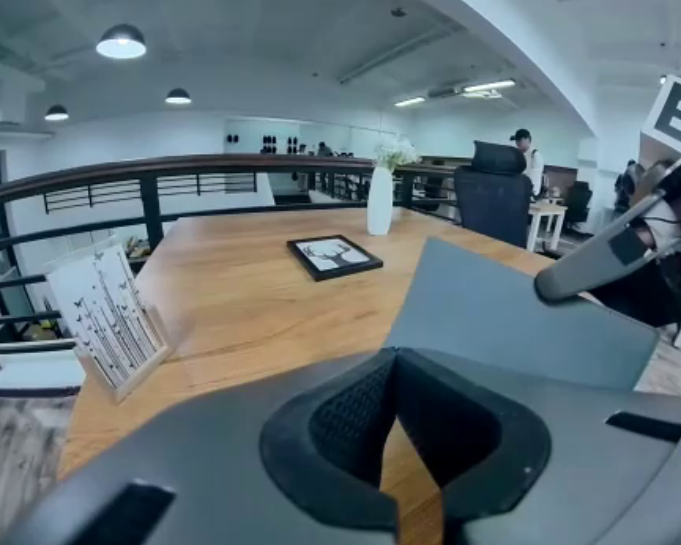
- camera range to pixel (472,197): 1.00 meters.
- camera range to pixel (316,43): 3.44 meters.
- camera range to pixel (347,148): 6.05 meters.
